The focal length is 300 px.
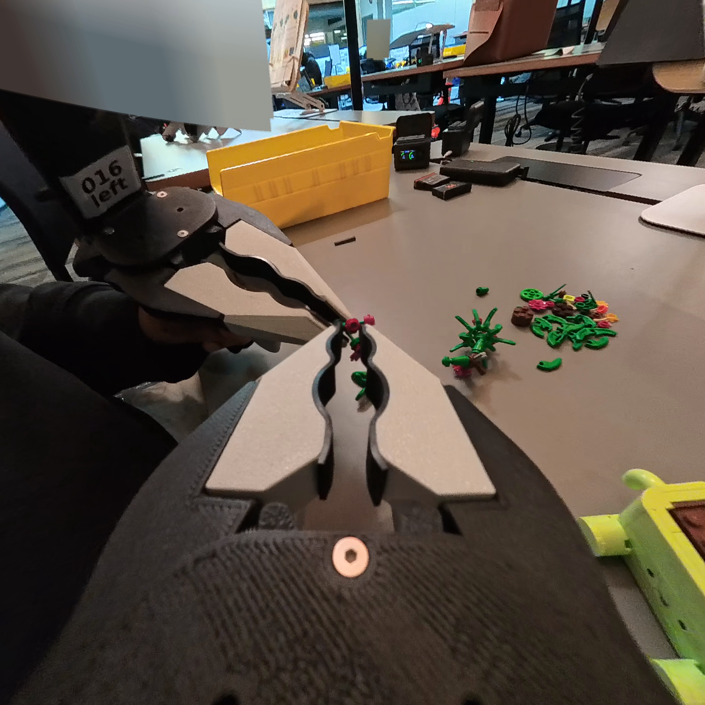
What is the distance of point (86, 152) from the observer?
0.144 meters

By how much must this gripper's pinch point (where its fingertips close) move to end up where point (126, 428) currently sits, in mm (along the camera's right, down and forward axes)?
(-161, 69, 59)

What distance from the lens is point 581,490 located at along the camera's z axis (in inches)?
6.32

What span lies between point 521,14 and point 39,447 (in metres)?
2.650

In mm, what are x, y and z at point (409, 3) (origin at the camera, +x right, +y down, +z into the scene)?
(895, -5468, 4634)

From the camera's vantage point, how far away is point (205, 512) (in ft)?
0.196

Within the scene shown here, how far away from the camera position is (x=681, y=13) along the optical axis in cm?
29.4

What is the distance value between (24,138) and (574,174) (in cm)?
67.6

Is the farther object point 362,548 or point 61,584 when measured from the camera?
point 61,584

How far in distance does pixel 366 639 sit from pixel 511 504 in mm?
38

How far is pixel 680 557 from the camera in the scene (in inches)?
4.13

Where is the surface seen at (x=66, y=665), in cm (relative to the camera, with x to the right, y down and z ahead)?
(-4.0, 4.4, 4.2)

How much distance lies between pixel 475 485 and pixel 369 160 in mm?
537

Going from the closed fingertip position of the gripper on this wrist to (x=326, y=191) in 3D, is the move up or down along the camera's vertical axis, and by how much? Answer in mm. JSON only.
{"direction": "up", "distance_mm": 248}

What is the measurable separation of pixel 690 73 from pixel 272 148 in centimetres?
58.5

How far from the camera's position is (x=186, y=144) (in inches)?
41.81

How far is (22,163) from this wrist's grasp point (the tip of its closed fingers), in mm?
1301

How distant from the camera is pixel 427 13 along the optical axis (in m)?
4.608

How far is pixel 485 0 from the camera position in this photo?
1.630 meters

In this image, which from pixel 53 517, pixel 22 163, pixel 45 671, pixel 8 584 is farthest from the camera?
pixel 22 163

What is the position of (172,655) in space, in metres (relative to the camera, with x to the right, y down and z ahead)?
(-0.024, 0.041, 0.040)

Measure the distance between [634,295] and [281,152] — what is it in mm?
623

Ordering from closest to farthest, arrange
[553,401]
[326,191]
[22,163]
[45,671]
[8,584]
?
[45,671] < [8,584] < [553,401] < [326,191] < [22,163]

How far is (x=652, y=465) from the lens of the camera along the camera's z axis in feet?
0.540

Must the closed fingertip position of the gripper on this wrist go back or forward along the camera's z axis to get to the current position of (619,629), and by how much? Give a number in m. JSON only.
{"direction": "back", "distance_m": 0.107}

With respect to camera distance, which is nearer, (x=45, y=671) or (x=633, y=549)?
(x=45, y=671)

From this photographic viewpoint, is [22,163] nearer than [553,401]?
No
